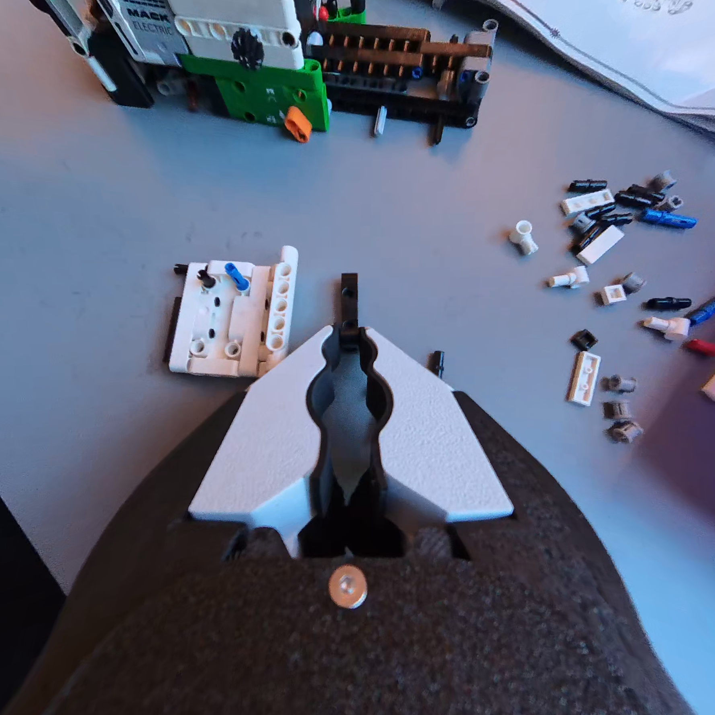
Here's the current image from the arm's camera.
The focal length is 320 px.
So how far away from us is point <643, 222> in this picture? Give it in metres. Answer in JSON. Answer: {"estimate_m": 0.167}
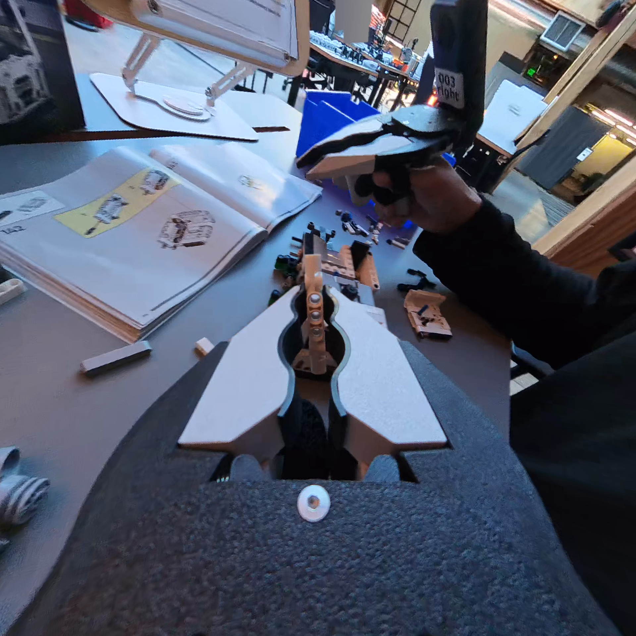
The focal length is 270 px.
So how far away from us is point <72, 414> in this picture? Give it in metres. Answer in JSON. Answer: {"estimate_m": 0.158}
